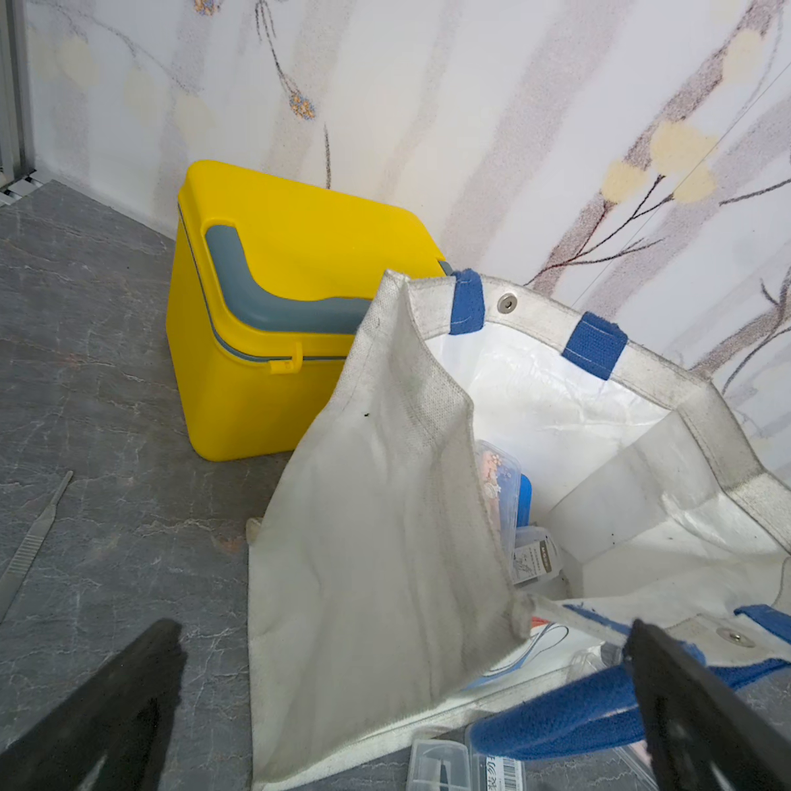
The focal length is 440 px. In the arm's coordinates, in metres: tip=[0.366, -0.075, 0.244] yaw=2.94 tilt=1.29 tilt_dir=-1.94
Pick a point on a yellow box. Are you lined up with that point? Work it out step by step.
Yellow box: pixel (286, 251)
Going straight down, the gripper lands at: (192, 767)
Error right in the image ≈ -0.046 m (as if seen from straight overhead; perspective puts the point's pixel right of the landing spot)
Error up in the image ≈ 0.228 m
Image right, in the arm's axes = (cos(yaw), sin(yaw)) = (cos(2.94), sin(2.94)) = (-0.980, 0.200)
Image up, in the arm's axes = (-sin(yaw), cos(yaw)) = (-0.200, -0.980)
Move = error right · image right + error up · image up = -0.046 · (-0.980, 0.200) + 0.228 · (-0.200, -0.980) = (-0.001, -0.233) m
Goal = tip + move = (0.366, -0.075) + (-0.001, -0.233) = (0.365, -0.308) m
Length of the move = √((-0.001)² + (-0.233)²) = 0.233 m
Lined up (within 0.02 m)? 0.233 ≥ 0.02, so no
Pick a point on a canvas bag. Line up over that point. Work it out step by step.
Canvas bag: pixel (730, 528)
Going straight down, the gripper lands at: (192, 767)
Error right in the image ≈ 0.273 m
Error up in the image ≈ 0.115 m
Image right, in the arm's axes = (cos(yaw), sin(yaw)) = (cos(2.94), sin(2.94)) = (-0.980, 0.200)
Image up, in the arm's axes = (-sin(yaw), cos(yaw)) = (-0.200, -0.980)
Move = error right · image right + error up · image up = 0.273 · (-0.980, 0.200) + 0.115 · (-0.200, -0.980) = (-0.291, -0.058) m
Goal = tip + move = (0.366, -0.075) + (-0.291, -0.058) = (0.075, -0.133) m
Length of the move = √((-0.291)² + (-0.058)²) = 0.297 m
Lined up before moving (within 0.02 m)? 0.297 ≥ 0.02, so no
